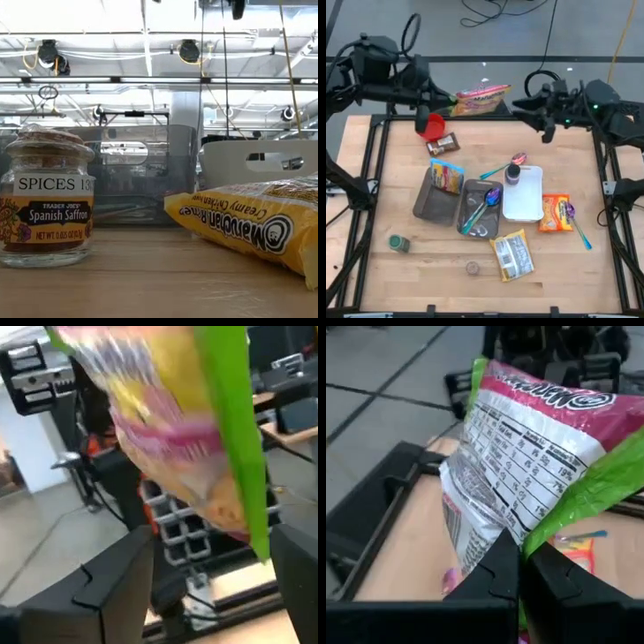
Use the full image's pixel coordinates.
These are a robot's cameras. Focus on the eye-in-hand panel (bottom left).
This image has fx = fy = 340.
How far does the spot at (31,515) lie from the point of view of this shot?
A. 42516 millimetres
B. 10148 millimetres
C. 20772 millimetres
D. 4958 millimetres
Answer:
D. 4958 millimetres
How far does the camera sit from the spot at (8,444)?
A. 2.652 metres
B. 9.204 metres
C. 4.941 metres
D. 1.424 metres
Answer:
C. 4.941 metres
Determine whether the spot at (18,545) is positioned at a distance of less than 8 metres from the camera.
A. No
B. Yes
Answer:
B. Yes
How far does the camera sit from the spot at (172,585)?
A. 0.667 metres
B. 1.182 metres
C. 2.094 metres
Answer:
A. 0.667 metres
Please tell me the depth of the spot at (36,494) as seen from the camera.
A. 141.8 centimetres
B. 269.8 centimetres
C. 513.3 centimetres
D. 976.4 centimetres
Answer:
C. 513.3 centimetres
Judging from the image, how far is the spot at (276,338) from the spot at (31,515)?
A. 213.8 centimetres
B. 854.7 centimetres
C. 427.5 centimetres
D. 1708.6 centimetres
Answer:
C. 427.5 centimetres
